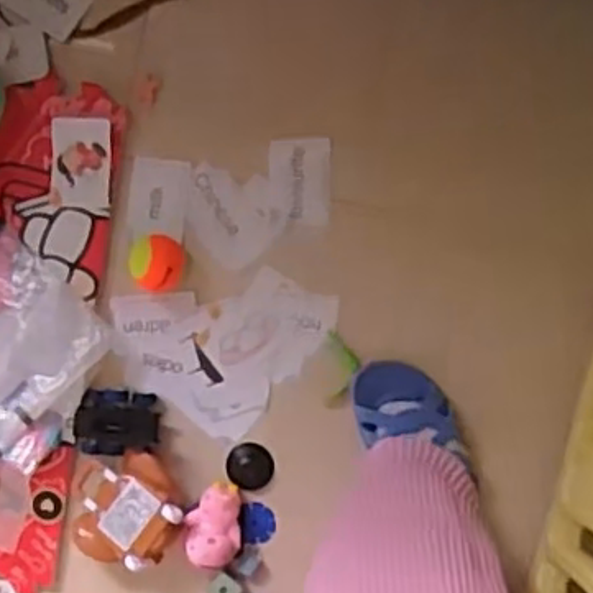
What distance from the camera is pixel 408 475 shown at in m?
1.060

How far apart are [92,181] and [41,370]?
229 mm

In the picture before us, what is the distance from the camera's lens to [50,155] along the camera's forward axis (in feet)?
3.751

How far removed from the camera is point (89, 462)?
3.673 ft

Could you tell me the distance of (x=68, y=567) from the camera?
1138 millimetres

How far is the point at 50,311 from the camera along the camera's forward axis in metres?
1.114

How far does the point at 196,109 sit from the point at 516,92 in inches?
14.32

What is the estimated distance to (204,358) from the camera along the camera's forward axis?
114.6cm

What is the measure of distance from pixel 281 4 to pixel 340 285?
0.329m

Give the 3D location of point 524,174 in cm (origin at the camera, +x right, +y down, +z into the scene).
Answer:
(26.0, -13.9, 115.8)

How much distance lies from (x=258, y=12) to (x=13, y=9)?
11.50 inches

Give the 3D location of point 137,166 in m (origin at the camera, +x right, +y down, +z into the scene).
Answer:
(-0.186, -0.151, 1.133)

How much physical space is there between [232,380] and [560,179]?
443 mm

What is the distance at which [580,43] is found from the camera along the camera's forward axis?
1.125 meters

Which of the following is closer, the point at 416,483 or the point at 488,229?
the point at 416,483

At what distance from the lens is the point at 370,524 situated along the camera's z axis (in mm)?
1036

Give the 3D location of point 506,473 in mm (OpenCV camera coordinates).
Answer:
(246, 209, 1167)

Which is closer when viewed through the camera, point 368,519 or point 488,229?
point 368,519

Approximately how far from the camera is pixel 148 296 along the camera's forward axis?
115.1cm

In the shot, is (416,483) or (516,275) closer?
(416,483)

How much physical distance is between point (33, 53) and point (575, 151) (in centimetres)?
63.8
